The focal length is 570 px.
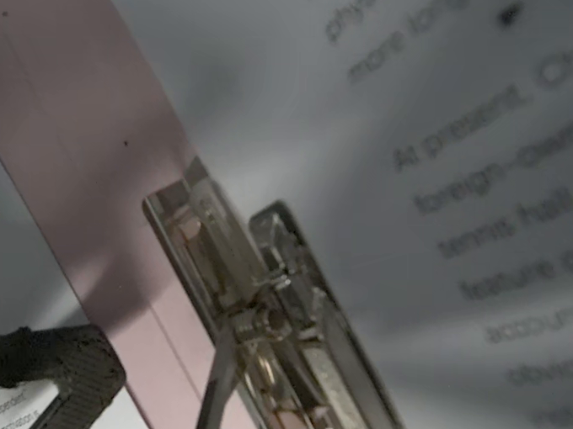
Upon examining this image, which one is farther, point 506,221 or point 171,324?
point 171,324

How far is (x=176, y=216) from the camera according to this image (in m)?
0.11

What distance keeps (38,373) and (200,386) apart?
37mm

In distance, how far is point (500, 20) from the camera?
7.3cm

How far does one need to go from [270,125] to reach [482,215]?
1.31 inches

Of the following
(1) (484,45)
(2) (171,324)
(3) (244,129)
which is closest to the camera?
(1) (484,45)

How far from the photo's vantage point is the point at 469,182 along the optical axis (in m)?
0.08

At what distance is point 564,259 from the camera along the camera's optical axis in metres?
0.08

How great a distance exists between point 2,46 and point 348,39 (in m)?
0.08

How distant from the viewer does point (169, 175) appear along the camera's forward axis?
0.11m

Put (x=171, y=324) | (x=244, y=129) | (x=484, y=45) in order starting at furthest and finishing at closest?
(x=171, y=324) > (x=244, y=129) > (x=484, y=45)

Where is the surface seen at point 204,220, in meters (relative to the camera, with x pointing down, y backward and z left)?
(0.001, -0.107, 0.016)

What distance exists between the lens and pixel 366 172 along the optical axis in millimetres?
88

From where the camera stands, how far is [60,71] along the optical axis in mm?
112

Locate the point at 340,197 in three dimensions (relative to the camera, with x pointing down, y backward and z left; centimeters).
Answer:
(-0.2, -9.3, -0.7)

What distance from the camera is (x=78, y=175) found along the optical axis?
11.9cm

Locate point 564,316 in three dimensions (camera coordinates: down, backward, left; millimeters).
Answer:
(13, -78, -33)

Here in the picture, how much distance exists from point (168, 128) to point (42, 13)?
0.03m

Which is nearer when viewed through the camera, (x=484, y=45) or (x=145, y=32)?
(x=484, y=45)

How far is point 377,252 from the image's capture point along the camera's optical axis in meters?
0.09

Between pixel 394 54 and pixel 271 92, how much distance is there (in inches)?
0.77

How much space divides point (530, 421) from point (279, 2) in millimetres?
66

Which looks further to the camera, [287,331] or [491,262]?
[287,331]
